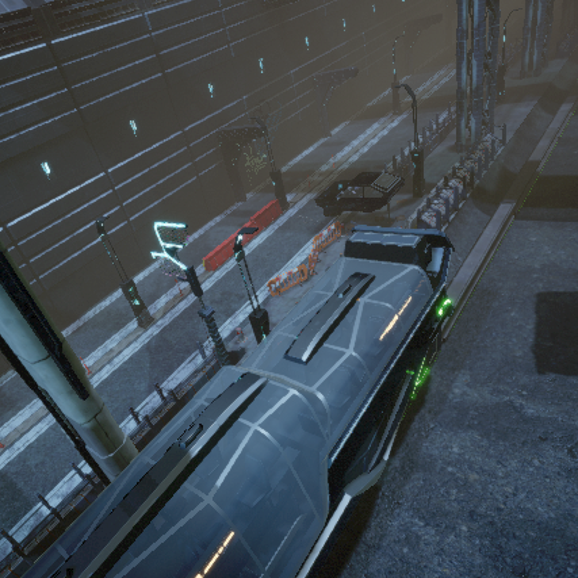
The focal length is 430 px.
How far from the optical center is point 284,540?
7899 millimetres

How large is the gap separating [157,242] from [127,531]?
2161cm

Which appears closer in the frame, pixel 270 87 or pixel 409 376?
pixel 409 376

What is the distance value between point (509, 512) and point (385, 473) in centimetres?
306

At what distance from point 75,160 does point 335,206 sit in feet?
43.5

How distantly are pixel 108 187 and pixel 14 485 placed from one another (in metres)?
15.0

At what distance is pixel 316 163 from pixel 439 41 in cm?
3425

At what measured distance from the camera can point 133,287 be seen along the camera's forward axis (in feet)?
62.5

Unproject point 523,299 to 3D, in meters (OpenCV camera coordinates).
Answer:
(8.77, 0.49, 17.94)

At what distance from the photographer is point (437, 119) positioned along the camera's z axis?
32.2m

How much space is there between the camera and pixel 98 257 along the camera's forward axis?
22.5m

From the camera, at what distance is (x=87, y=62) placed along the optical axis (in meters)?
20.4

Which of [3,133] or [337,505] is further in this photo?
[3,133]

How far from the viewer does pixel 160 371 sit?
663 inches

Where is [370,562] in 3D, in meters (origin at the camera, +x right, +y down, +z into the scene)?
(1.97, 6.85, 10.81)

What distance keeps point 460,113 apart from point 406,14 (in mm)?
27195

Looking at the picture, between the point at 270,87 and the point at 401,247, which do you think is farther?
the point at 270,87

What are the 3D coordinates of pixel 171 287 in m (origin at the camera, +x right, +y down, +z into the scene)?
(-6.36, -0.04, 22.49)

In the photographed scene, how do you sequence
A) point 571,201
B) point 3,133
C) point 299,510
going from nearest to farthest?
point 299,510 → point 3,133 → point 571,201

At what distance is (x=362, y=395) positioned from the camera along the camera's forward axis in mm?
9517

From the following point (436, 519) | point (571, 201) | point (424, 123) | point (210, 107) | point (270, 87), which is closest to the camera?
point (436, 519)

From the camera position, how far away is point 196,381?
14883 mm

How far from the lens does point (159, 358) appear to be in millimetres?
17625
